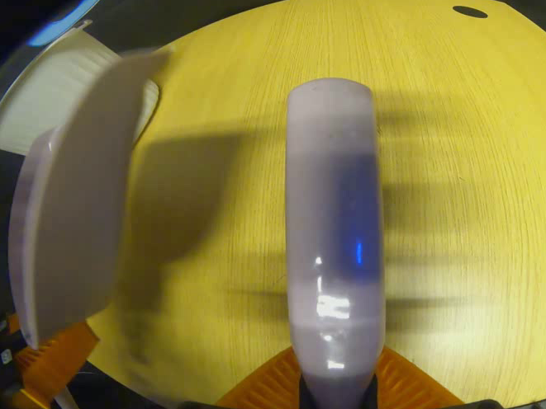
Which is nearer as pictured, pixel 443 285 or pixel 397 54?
pixel 443 285

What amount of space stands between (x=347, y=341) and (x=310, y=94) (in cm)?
12.2

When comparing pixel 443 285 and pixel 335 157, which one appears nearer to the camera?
pixel 335 157

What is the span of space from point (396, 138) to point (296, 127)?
0.141m

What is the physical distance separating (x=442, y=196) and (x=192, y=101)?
34.9 centimetres

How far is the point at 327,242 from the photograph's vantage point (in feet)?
0.310

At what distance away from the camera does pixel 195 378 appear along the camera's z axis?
230mm

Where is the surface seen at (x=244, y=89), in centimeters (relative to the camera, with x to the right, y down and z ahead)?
(-4.3, -16.7, 30.9)

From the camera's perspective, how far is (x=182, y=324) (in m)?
0.252

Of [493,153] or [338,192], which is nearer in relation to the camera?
[338,192]

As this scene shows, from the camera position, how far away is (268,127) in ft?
0.900

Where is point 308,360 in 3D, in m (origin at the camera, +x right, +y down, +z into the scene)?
(0.011, 0.071, 0.088)

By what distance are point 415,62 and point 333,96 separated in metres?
0.216

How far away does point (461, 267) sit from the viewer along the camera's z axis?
0.516 feet

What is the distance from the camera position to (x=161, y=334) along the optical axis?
0.263 metres

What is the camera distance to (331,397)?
0.078m

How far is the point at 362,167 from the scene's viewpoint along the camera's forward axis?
101 mm

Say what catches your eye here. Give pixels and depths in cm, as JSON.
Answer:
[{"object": "broom", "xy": [334, 228], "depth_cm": 9.5}, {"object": "table", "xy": [503, 212], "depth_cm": 15.4}]
